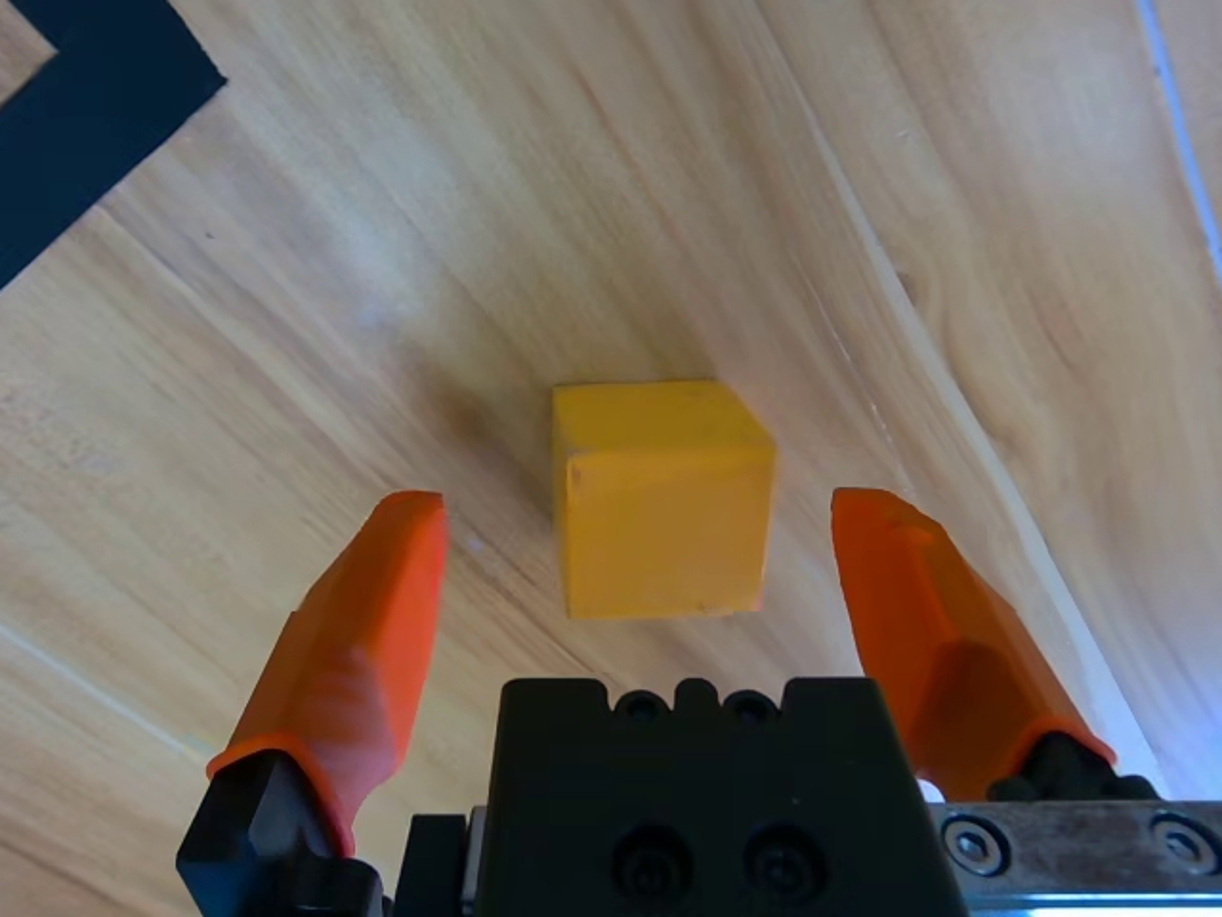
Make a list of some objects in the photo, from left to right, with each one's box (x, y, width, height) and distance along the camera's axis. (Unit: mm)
black tape: [0, 0, 225, 288]; 133 mm
yellow cube: [554, 380, 223, 239]; 139 mm

